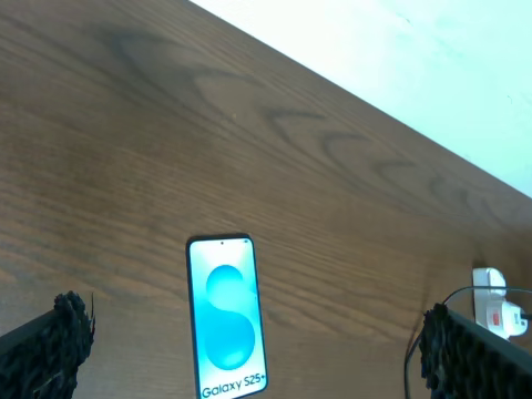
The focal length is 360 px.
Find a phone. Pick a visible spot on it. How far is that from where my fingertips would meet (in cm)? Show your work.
Where the fingertips would meet: pixel (253, 327), depth ~ 9.5 cm
Phone: pixel (225, 308), depth ~ 36.4 cm
Ahead = object depth - fingertip depth = 36.4 - 9.5 = 26.9 cm
Right of the fingertips ~ -3.1 cm
Down from the fingertips ~ 7.6 cm
Total distance = sqrt(ahead**2 + right**2 + down**2) = sqrt(26.9**2 + (-3.1)**2 + 7.6**2) = 28.1 cm
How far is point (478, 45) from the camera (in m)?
0.447
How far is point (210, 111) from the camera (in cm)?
41.6
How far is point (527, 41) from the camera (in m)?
0.433
